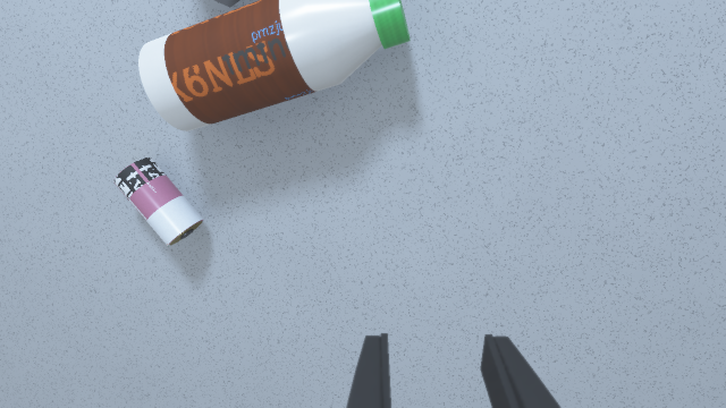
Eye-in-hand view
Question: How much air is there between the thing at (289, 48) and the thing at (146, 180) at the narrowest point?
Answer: 1.5 in.

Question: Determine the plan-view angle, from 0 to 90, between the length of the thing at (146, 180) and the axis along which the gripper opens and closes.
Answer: 51°.

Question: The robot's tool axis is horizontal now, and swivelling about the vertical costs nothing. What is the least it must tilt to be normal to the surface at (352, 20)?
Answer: 65°.

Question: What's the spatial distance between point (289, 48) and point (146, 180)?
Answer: 4.9 in.

